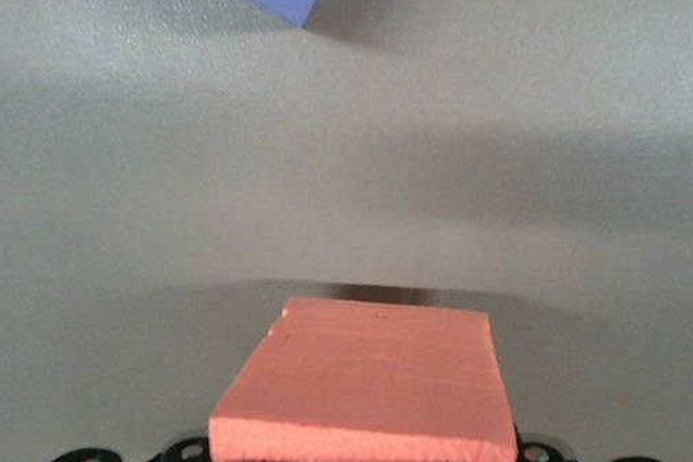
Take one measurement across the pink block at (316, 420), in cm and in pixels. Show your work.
Real size ≈ 5.8 cm
Opposite edges: (211, 419), (511, 422)
Size in the image = √((511 - 211)² + (422 - 419)²) = 300 px
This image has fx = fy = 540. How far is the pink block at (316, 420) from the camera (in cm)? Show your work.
Depth = focal length · real size / size in the image = 540 · 5.8 / 300 = 10.4 cm
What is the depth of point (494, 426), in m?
0.104
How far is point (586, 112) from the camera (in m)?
0.175
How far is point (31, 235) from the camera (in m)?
0.176
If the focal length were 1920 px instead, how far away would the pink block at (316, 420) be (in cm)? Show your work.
Depth = focal length · real size / size in the image = 1920 · 5.8 / 300 = 37.1 cm
